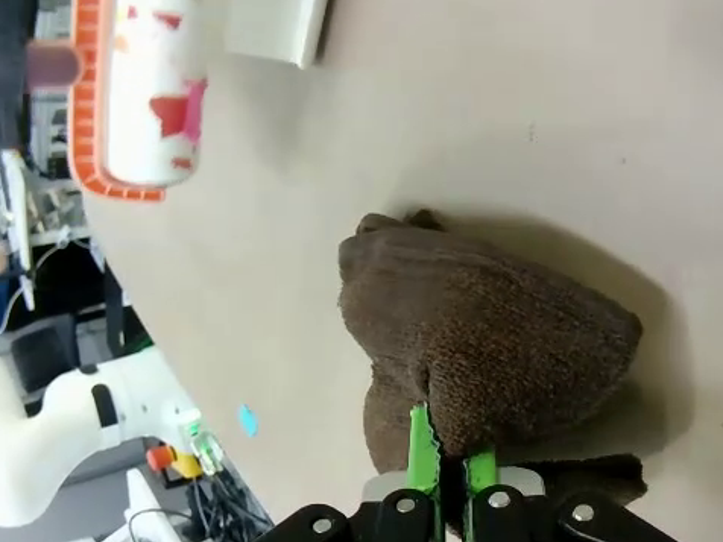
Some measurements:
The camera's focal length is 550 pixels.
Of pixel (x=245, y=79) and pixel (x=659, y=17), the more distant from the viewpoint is pixel (x=245, y=79).
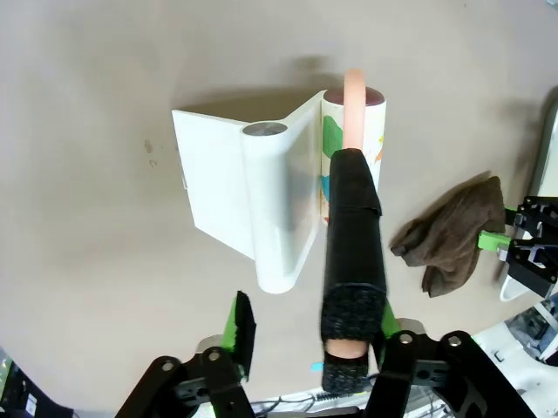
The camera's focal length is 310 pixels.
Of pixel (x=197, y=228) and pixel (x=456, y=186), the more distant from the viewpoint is pixel (x=456, y=186).
